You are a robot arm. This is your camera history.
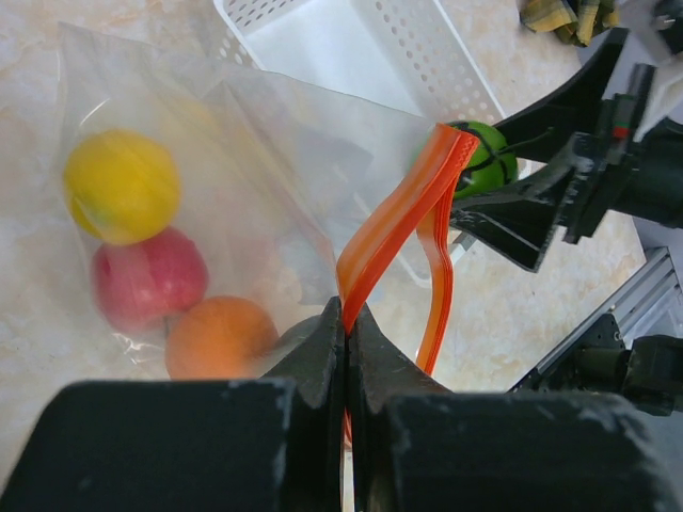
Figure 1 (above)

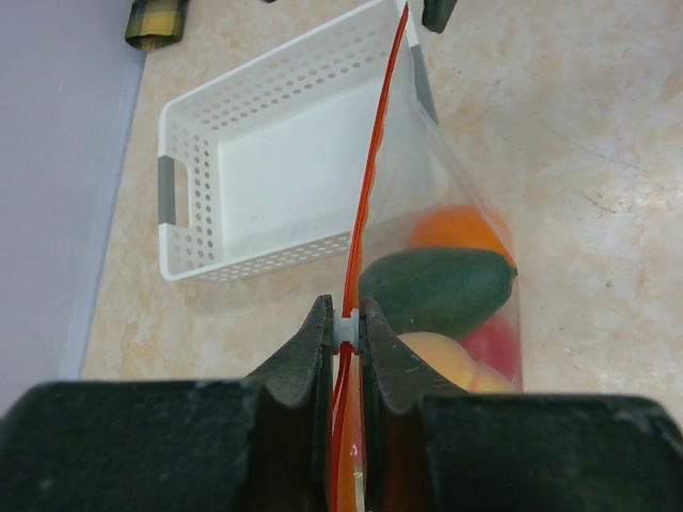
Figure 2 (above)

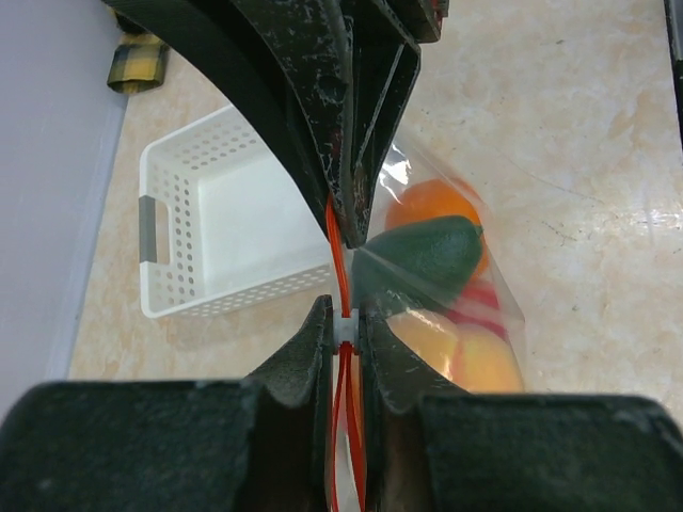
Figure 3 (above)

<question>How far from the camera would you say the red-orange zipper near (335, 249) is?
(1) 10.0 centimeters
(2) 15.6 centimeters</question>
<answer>2</answer>
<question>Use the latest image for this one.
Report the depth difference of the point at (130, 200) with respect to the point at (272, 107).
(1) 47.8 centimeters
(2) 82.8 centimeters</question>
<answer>1</answer>
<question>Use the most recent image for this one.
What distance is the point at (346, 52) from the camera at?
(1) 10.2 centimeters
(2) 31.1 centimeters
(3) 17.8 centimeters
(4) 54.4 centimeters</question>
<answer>1</answer>
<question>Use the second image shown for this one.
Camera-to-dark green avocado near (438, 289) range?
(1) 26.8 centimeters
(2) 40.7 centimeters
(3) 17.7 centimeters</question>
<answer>3</answer>
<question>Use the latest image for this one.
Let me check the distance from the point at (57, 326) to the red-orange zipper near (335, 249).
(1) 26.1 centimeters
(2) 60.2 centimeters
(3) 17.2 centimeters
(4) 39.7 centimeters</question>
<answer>2</answer>
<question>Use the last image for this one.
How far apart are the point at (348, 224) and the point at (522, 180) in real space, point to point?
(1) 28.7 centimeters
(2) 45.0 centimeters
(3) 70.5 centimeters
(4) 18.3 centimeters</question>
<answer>1</answer>
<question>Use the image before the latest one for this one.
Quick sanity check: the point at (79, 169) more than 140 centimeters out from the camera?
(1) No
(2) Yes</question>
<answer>1</answer>
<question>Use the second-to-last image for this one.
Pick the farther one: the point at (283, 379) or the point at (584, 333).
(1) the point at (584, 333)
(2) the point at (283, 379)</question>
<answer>1</answer>
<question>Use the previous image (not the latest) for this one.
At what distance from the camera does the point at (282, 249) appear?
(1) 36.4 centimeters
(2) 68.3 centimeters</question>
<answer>1</answer>
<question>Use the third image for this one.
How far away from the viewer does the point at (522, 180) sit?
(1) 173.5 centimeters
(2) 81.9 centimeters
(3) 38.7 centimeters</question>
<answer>3</answer>
